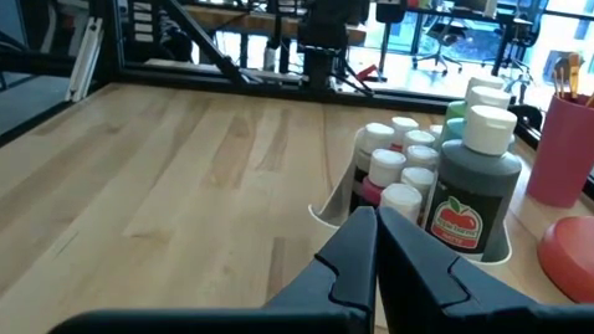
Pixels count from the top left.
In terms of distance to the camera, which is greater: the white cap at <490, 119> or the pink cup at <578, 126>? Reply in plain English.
My answer is the pink cup.
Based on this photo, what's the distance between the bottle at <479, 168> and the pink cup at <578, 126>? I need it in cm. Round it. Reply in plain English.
29 cm
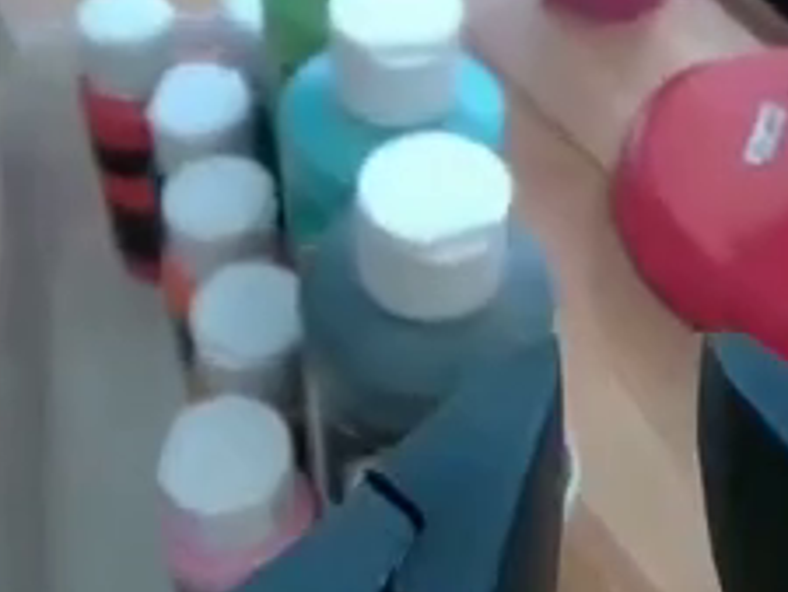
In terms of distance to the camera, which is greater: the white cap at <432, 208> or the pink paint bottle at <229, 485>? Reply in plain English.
My answer is the pink paint bottle.
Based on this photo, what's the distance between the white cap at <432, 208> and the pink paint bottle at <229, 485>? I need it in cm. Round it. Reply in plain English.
8 cm
